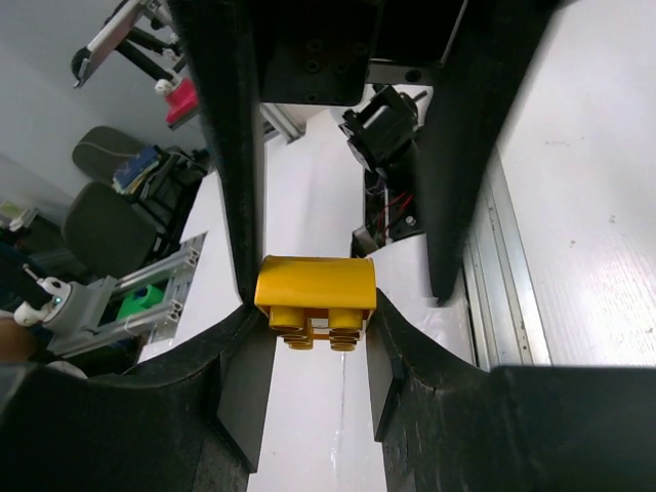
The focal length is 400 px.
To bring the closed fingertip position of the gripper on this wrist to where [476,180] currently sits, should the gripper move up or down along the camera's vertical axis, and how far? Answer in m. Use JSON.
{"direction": "up", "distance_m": 0.035}

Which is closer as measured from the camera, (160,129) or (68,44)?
(68,44)

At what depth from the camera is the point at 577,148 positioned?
17.60 inches

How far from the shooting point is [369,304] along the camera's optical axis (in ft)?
0.342

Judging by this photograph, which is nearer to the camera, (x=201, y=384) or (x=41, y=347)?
(x=201, y=384)

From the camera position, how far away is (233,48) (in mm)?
89

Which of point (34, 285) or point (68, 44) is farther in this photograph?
point (68, 44)

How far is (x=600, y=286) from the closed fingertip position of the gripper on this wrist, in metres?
0.319

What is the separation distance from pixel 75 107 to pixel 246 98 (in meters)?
3.075

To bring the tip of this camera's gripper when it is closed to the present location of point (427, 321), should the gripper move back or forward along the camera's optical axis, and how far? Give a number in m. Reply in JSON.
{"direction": "forward", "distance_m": 0.281}

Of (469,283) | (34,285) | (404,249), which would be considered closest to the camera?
(469,283)

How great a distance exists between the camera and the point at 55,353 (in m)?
0.868

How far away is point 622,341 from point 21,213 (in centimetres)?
311.4

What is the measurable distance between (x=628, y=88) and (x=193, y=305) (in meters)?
0.705

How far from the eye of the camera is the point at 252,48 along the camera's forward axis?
0.094 metres

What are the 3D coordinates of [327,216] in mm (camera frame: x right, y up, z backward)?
(-15, 42, -637)

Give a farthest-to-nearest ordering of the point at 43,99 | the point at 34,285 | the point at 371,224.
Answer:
1. the point at 43,99
2. the point at 34,285
3. the point at 371,224

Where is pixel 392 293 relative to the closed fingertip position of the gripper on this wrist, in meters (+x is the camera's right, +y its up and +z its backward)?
(0.071, -0.041, -0.330)

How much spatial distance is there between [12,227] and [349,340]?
3055mm

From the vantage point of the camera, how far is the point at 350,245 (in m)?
0.574

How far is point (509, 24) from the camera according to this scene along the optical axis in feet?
0.304

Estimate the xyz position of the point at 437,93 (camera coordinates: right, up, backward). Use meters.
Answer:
(0.030, 0.044, -0.118)

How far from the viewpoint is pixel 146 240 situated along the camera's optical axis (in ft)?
7.098

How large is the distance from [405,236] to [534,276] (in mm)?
163

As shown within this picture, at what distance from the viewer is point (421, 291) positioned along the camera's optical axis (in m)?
0.455

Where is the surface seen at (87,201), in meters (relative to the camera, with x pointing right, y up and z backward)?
(-1.185, 0.198, -1.894)

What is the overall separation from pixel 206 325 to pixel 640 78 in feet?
2.219
